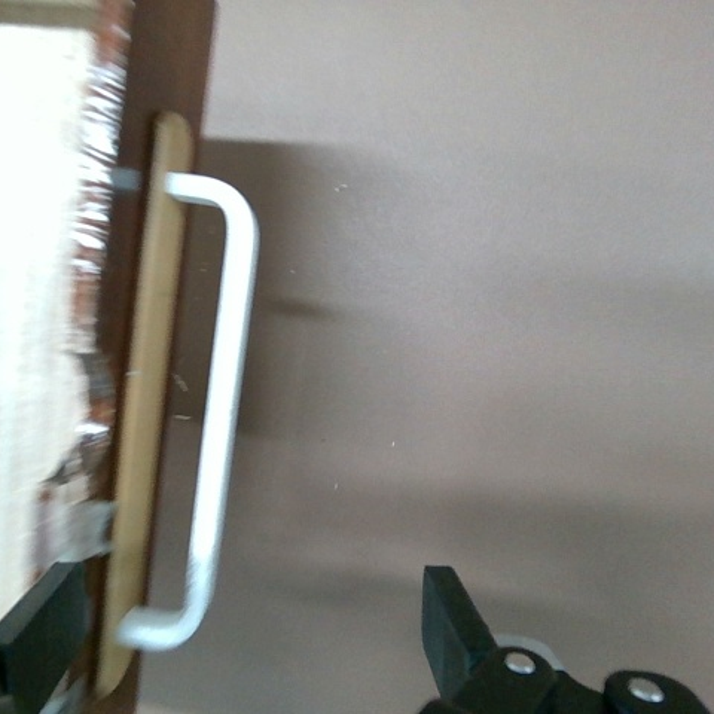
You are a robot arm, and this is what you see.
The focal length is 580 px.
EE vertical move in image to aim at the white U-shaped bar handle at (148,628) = Down.
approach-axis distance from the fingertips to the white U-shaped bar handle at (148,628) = 0.034 m.
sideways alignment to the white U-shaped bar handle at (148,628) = 0.040 m to the left.
